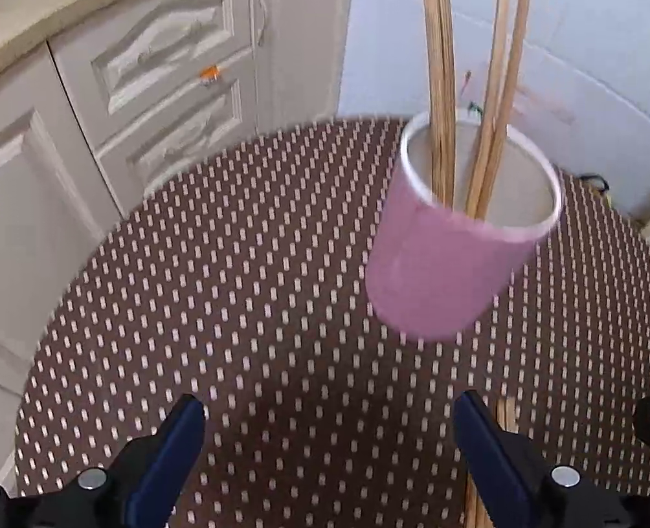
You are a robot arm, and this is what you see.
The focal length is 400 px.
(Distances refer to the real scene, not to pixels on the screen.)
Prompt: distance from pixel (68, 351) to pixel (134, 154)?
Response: They're about 49 centimeters apart.

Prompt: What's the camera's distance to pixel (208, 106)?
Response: 70 centimeters.

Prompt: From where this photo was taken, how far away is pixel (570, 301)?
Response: Somewhere near 25 centimeters.

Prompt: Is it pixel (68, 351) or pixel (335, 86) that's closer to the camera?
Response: Pixel (68, 351) is nearer the lens.

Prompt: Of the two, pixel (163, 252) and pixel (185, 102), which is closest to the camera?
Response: Pixel (163, 252) is closer to the camera.

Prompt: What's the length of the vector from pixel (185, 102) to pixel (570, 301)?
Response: Estimated: 65 centimeters.

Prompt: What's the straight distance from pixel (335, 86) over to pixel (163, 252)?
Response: Around 102 centimeters, point to point.

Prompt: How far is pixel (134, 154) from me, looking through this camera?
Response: Roughly 60 centimeters.

